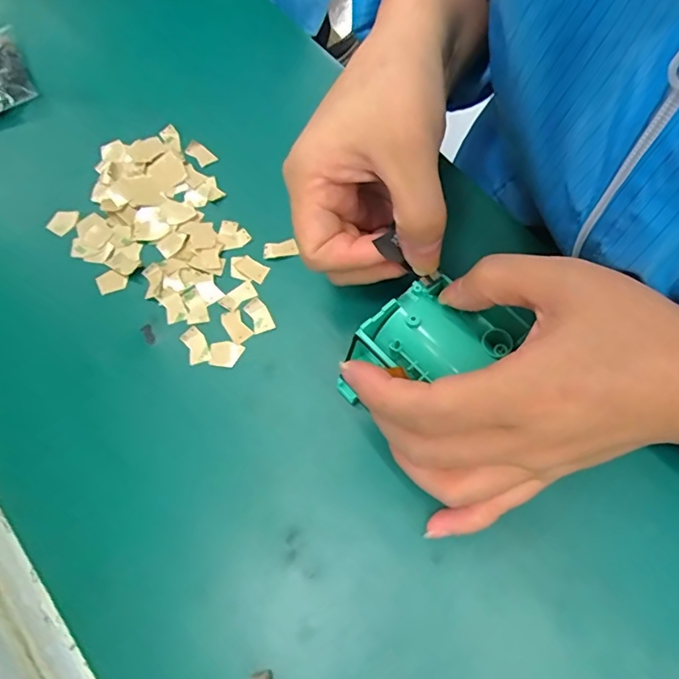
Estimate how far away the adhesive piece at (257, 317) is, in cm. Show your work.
Endpoints: (251, 299), (266, 332)
Physical size ≈ 2.0 cm
Size in pixels = √((266 - 251)² + (332 - 299)²) = 36 px
Focal length ≈ 510 px
Distance from the camera = focal length × physical size / size in pixels = 510 × 2.0 / 36 = 28.3 cm
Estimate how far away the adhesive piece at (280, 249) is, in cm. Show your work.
Endpoints: (262, 252), (297, 246)
Physical size ≈ 2.0 cm
Size in pixels = √((297 - 262)² + (252 - 246)²) = 36 px
Distance from the camera = focal length × physical size / size in pixels = 510 × 2.0 / 36 = 28.3 cm
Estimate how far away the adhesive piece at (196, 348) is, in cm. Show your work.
Endpoints: (189, 326), (203, 362)
Physical size ≈ 2.0 cm
Size in pixels = √((203 - 189)² + (362 - 326)²) = 39 px
Distance from the camera = focal length × physical size / size in pixels = 510 × 2.0 / 39 = 26.2 cm
